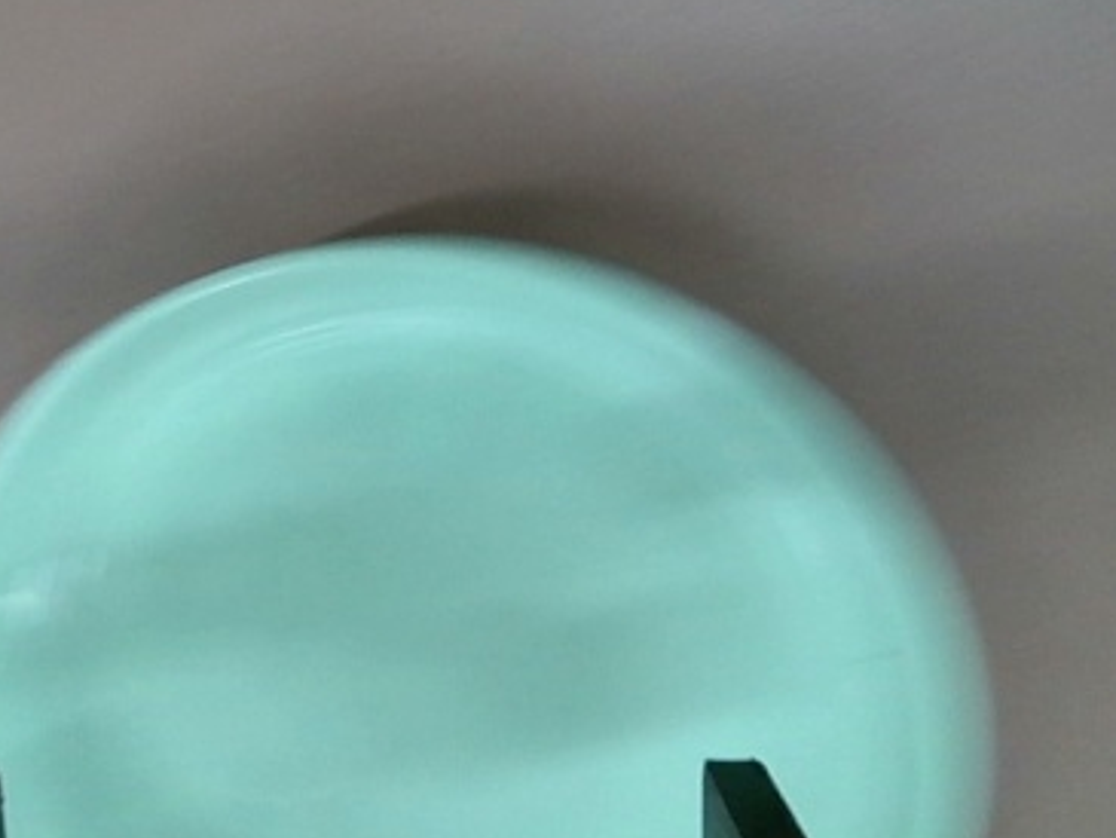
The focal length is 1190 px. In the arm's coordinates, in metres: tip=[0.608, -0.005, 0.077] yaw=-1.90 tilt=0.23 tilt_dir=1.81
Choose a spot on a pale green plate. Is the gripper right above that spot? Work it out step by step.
Pale green plate: pixel (368, 591)
Going straight down, the gripper lands at: (448, 557)
Error right in the picture ≈ -0.017 m
Error up in the picture ≈ -0.009 m
Picture right, in the arm's axes = (cos(yaw), sin(yaw)) = (cos(-1.90), sin(-1.90)) = (-0.323, -0.946)
Picture up, in the arm's axes = (-sin(yaw), cos(yaw)) = (0.946, -0.323)
Move = error right * picture right + error up * picture up = -0.017 * (-0.323, -0.946) + (-0.009) * (0.946, -0.323) = (-0.003, 0.019) m
New position = tip + move = (0.608, -0.005) + (-0.003, 0.019) = (0.605, 0.014) m
Distance to move = sqrt((-0.003)^2 + 0.019^2) = 0.019 m
Lined up (within 0.02 m)? 0.019 < 0.02, so yes
